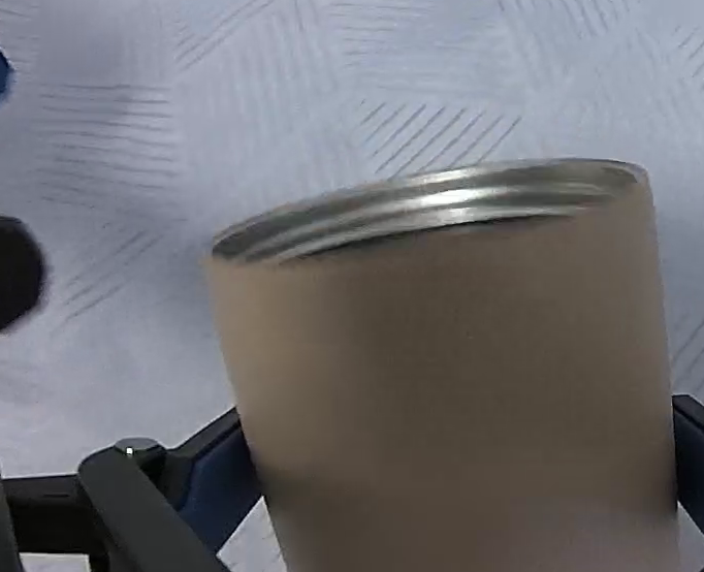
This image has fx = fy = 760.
[request] Guess how far the spot at column 411, row 10 is from the lens. Measure in mm. Digits only.
[reply] 250
[request] Estimate the true distance between the spot at column 59, row 192 and the spot at column 455, row 517. Measure in mm. Digits only.
[reply] 195
[request] Find the depth of the spot at column 690, row 289. Measure in mm. Digits only.
[reply] 202
[request] If you measured straight from the spot at column 690, row 289 to the spot at column 701, row 361 with a ruler, what would you get, in mm? Digits only.
[reply] 22
[request] Check whether the distance from the camera to the spot at column 701, row 361 exceeds 100 millimeters. Write 1 for yes and 0 for no.
[reply] 1
